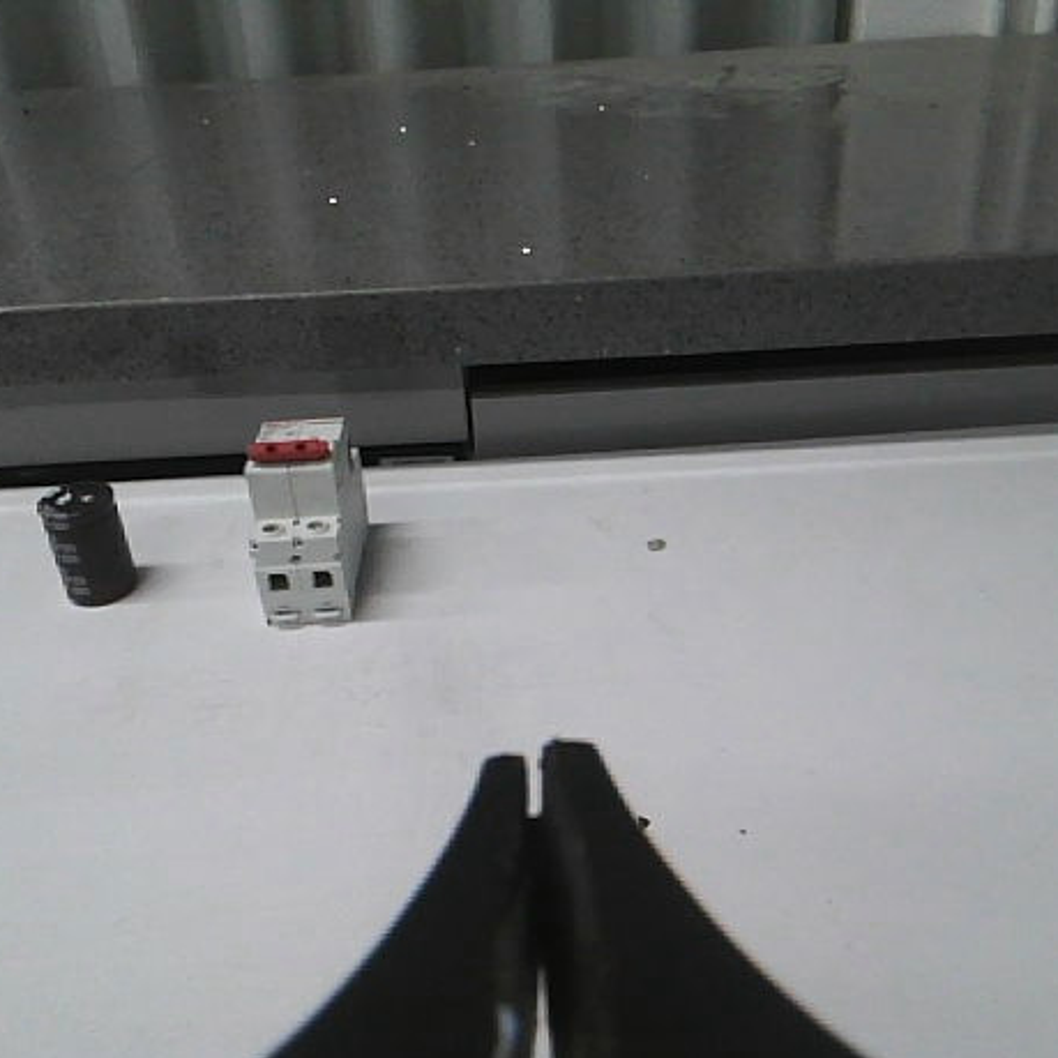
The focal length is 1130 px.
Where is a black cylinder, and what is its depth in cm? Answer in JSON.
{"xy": [79, 512], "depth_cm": 46.4}
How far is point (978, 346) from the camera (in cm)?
58.4
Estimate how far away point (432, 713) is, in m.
0.412
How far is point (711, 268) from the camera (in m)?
0.526
